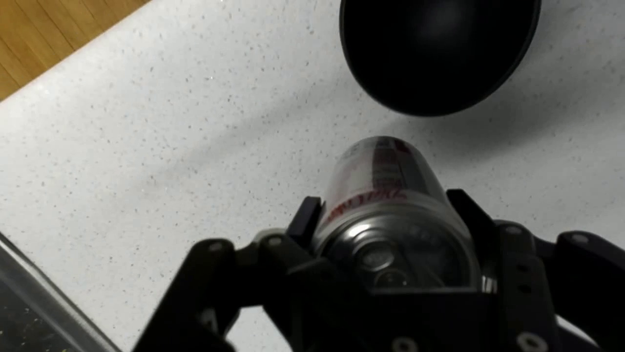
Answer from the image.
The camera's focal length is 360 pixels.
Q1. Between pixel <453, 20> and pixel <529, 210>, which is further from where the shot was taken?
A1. pixel <529, 210>

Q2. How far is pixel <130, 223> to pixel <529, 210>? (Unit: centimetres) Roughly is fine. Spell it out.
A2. thirty-seven centimetres

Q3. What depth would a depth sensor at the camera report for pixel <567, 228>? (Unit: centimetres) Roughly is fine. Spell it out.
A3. thirty-four centimetres

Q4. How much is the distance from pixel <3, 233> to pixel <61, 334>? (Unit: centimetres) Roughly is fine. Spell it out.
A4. twelve centimetres

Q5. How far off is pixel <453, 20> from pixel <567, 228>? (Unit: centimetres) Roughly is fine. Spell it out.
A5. twenty-three centimetres

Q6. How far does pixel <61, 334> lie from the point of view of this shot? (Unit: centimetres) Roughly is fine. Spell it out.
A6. thirty-eight centimetres

